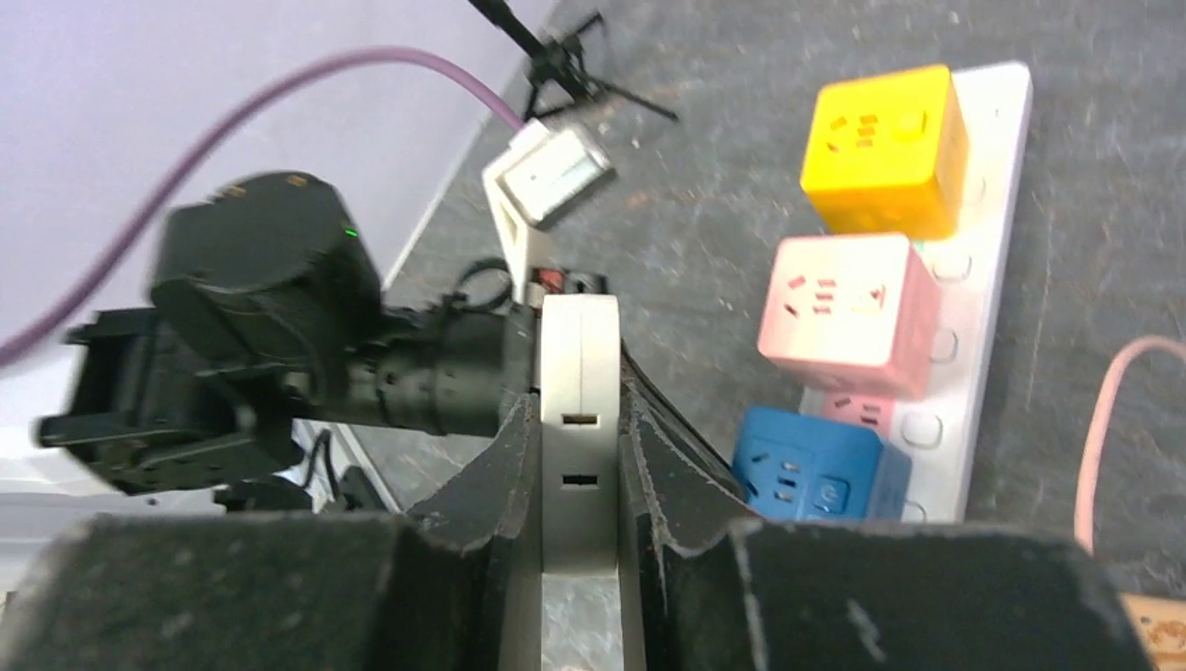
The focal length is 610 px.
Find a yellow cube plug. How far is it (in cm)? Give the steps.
Pixel: (887, 143)
Opposite edges: (809, 142), (966, 155)
Apparent span = sqrt((966 - 809)^2 + (155 - 142)^2) = 158 px
True span: about 7.3 cm
Distance = focal length * true span / apparent span = 610 * 7.3 / 158 = 28.2 cm
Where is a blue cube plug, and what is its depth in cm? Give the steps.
Pixel: (817, 469)
Opposite edges: (735, 456), (905, 491)
Apparent span = sqrt((905 - 735)^2 + (491 - 456)^2) = 174 px
True span: about 7.4 cm
Distance = focal length * true span / apparent span = 610 * 7.4 / 174 = 25.9 cm
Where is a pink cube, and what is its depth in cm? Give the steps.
Pixel: (851, 318)
Opposite edges: (768, 296), (936, 323)
Apparent span = sqrt((936 - 768)^2 + (323 - 296)^2) = 170 px
True span: about 7.8 cm
Distance = focal length * true span / apparent span = 610 * 7.8 / 170 = 28.0 cm
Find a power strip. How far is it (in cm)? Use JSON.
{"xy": [936, 422], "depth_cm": 27.6}
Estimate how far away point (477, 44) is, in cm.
69.8
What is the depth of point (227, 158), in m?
0.598
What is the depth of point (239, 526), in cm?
3.4
